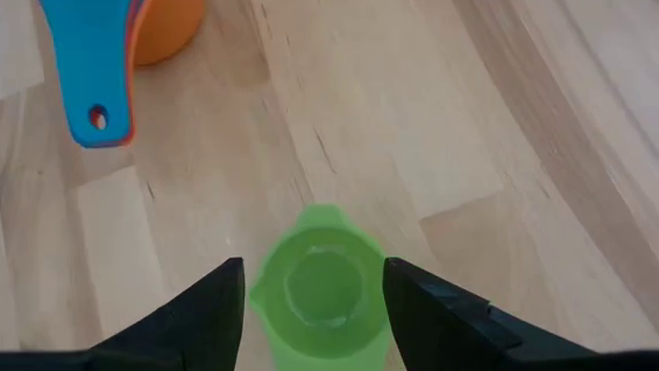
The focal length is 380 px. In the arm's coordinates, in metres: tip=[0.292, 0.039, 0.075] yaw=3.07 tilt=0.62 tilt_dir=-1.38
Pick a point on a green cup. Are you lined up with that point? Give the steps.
Green cup: pixel (316, 292)
Spot straight below the gripper: (331, 281)
Error right in the image: about -0.008 m
Error up in the image: about -0.005 m
Image right, in the arm's axes = (cos(yaw), sin(yaw)) = (cos(3.07), sin(3.07)) = (-0.997, 0.072)
Image up, in the arm's axes = (-sin(yaw), cos(yaw)) = (-0.072, -0.997)
Move = error right * image right + error up * image up = -0.008 * (-0.997, 0.072) + (-0.005) * (-0.072, -0.997) = (0.008, 0.004) m
New position = tip + move = (0.292, 0.039) + (0.008, 0.004) = (0.300, 0.043) m
Length of the move = sqrt(0.008^2 + 0.004^2) = 0.009 m
Lined up (within 0.02 m)? 0.009 < 0.02, so yes
